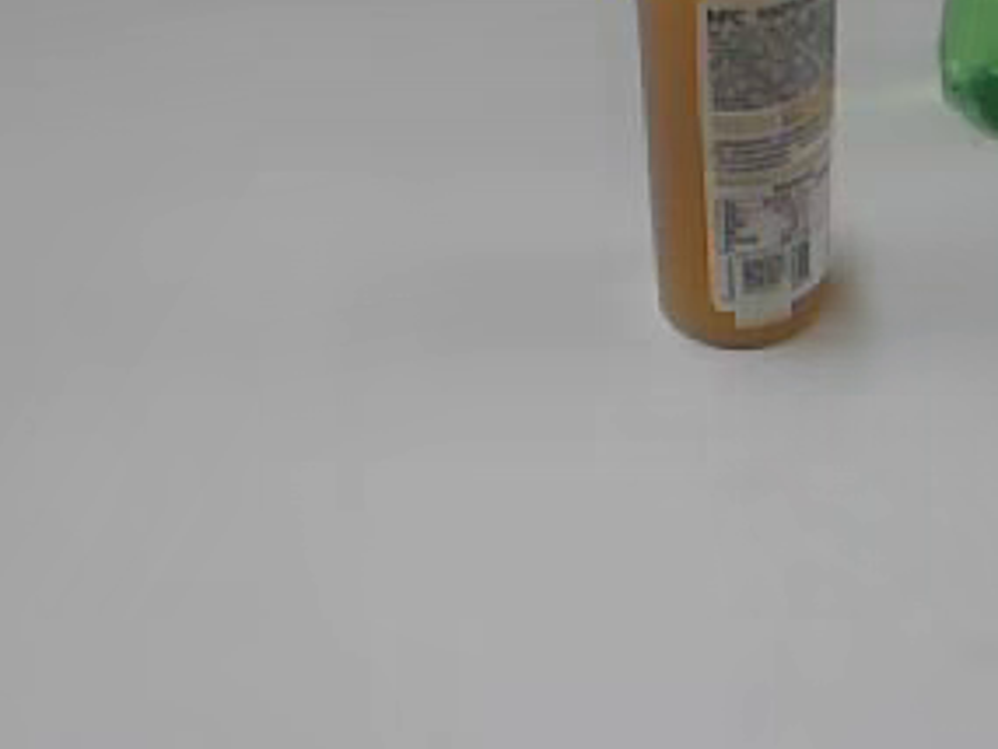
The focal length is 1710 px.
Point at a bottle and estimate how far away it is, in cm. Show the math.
Position in the image: (737, 78)
Endpoints: (639, 36), (835, 36)
Span in the image = 835 - 639 = 196 px
Real span ≈ 5.0 cm
Depth = focal length * real span / span in the image = 1710 * 5.0 / 196 = 43.6 cm
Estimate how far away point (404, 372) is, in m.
0.501
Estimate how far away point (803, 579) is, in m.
0.447
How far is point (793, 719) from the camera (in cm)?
41.7
